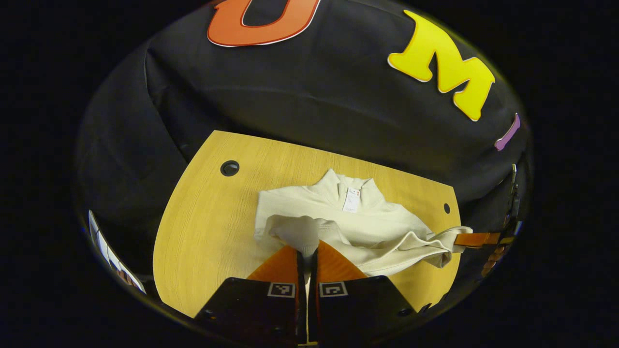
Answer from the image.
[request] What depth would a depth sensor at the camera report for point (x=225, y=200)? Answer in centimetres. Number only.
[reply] 33.9
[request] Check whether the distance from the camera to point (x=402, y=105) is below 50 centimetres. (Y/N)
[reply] Y
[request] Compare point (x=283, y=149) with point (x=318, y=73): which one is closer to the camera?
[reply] point (x=318, y=73)
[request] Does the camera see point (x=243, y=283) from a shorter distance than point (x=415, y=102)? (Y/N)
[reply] Y
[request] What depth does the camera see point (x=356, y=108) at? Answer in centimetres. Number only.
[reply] 28.8
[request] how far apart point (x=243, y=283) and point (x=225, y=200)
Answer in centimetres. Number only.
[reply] 32.3
